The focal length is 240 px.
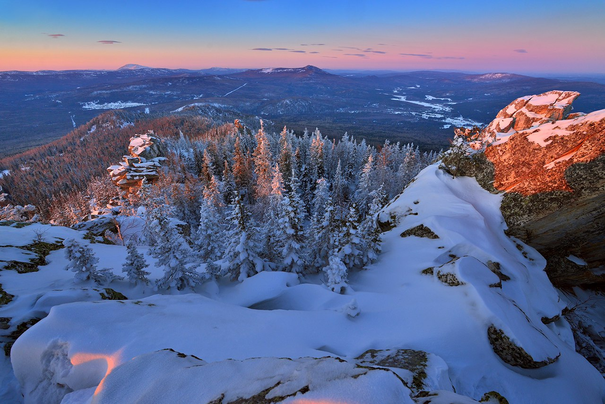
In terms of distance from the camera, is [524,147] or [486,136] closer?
[524,147]

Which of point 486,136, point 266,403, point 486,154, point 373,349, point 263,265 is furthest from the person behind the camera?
point 486,136

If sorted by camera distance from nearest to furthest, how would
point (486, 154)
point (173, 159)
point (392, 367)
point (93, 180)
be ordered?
point (392, 367) < point (486, 154) < point (173, 159) < point (93, 180)

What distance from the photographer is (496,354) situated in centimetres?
859

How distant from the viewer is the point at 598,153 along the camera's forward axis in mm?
14281

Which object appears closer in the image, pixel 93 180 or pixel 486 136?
pixel 486 136

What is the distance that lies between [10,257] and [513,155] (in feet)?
104

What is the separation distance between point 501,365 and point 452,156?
18.5m

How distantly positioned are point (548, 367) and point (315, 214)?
16479 millimetres

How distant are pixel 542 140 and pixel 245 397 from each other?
23.5 meters

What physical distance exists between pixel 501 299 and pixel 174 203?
42.8 m

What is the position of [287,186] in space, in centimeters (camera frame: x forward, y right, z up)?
(4916, -312, 317)

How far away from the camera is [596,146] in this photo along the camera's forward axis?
14.5 metres

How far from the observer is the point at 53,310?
6.99 meters

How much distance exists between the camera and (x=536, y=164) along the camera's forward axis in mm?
16812

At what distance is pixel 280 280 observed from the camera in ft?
45.5

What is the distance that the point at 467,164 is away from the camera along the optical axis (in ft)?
69.0

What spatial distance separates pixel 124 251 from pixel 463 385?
2203cm

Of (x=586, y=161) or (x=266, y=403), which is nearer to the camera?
(x=266, y=403)

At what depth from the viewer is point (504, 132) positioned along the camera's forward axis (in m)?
25.0

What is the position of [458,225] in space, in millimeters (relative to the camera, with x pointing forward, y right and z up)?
(16094, 10398, -1573)

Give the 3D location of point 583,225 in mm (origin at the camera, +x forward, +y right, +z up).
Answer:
(15461, 17968, -1511)

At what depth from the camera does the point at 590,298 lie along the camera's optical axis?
50.2ft
